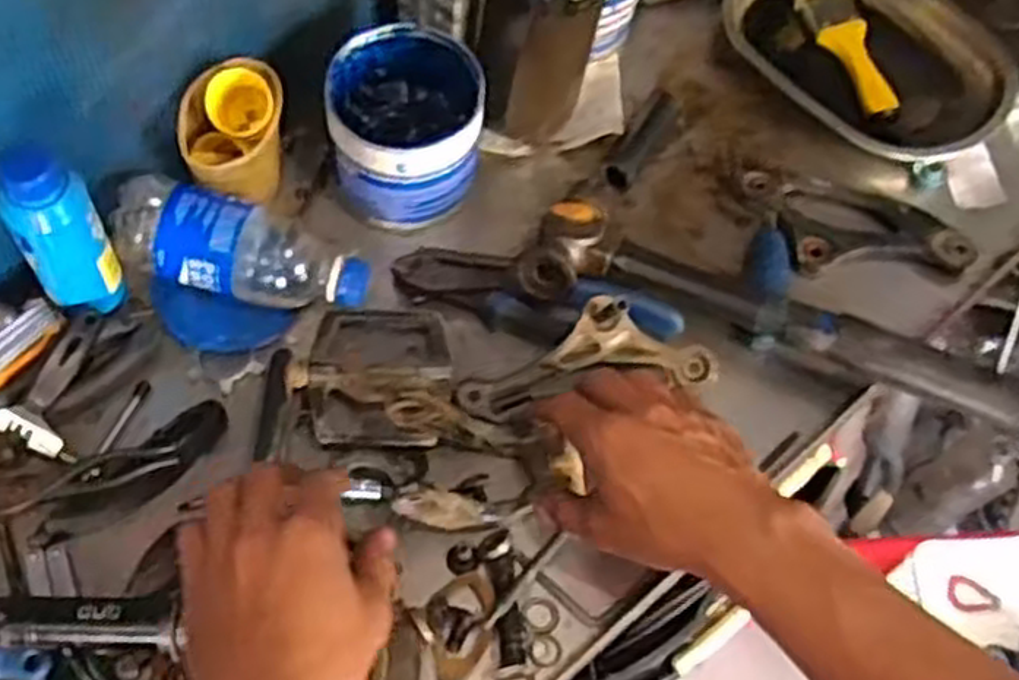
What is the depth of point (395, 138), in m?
0.643
